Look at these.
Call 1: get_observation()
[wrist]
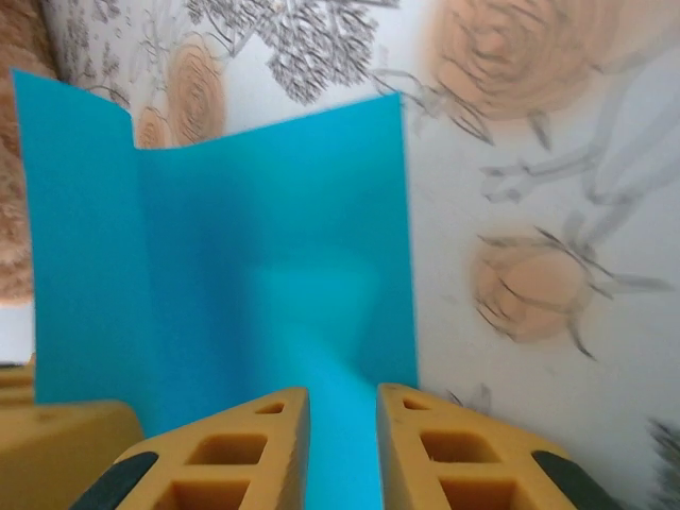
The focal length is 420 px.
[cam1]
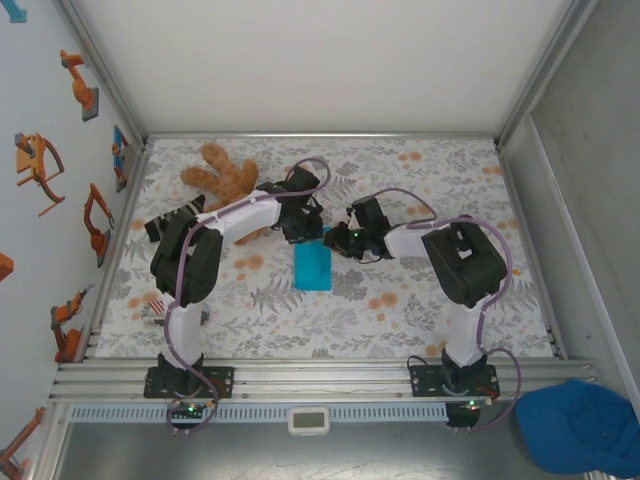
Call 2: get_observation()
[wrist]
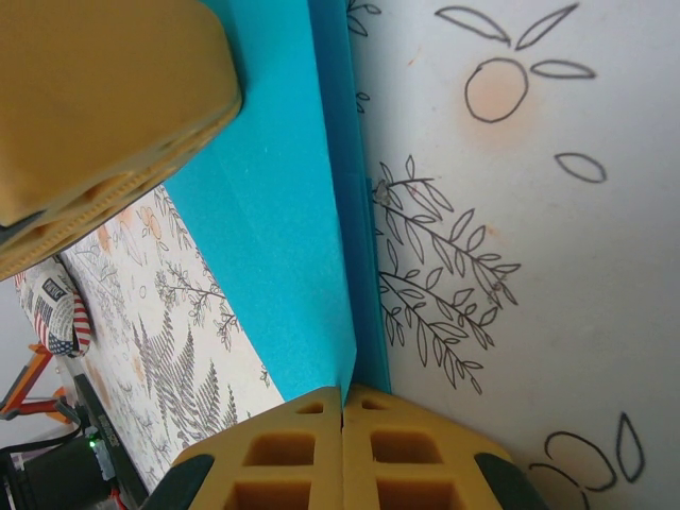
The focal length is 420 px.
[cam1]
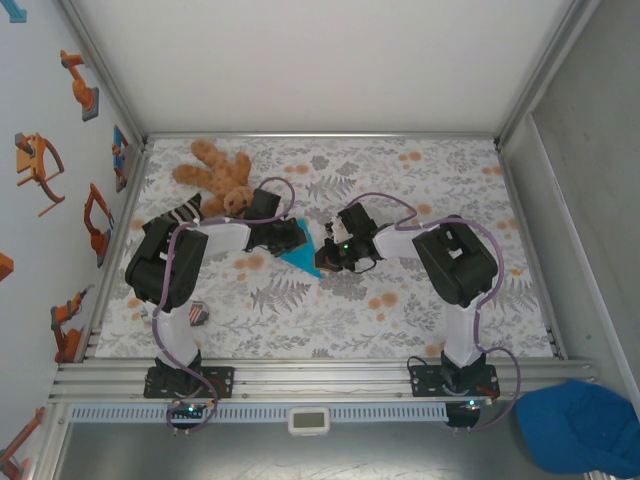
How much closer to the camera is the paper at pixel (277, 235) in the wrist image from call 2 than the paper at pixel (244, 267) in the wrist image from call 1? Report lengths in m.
0.026
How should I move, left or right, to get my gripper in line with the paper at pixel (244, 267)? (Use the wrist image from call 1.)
left
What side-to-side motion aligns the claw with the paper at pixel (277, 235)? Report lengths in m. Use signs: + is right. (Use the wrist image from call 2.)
-0.015
